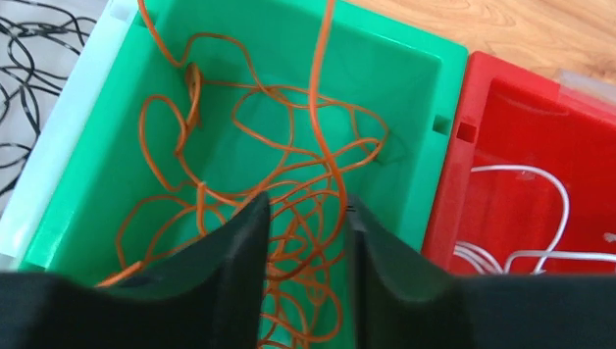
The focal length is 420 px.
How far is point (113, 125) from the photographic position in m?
0.14

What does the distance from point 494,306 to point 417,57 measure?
0.456ft

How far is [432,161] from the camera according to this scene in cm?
15.3

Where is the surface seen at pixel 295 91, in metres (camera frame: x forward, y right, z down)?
(0.213, -0.006, -0.042)

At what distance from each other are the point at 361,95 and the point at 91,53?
10.9cm

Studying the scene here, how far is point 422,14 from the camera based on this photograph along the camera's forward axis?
0.810 ft

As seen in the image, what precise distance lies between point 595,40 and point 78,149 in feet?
0.98

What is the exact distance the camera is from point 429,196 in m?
0.15

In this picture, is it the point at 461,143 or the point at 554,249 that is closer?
the point at 461,143

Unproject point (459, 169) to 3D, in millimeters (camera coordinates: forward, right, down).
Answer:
(152, 56, -2)

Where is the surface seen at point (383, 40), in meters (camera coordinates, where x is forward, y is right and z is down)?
(0.157, 0.029, -0.051)

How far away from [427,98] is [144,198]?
122 millimetres

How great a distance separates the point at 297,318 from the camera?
8.06 inches

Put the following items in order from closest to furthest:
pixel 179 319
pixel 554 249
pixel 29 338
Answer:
pixel 29 338 → pixel 179 319 → pixel 554 249

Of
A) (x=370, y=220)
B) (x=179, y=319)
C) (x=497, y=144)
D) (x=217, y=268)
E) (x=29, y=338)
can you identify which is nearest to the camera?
(x=29, y=338)

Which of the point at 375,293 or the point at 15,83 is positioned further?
the point at 15,83

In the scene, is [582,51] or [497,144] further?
[582,51]

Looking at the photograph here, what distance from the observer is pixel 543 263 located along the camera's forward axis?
23.0 centimetres

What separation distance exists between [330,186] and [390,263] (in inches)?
5.06

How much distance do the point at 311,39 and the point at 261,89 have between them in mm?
58

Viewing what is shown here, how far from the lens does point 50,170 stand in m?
0.14

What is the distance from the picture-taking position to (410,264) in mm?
86

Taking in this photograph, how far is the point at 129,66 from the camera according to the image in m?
0.14
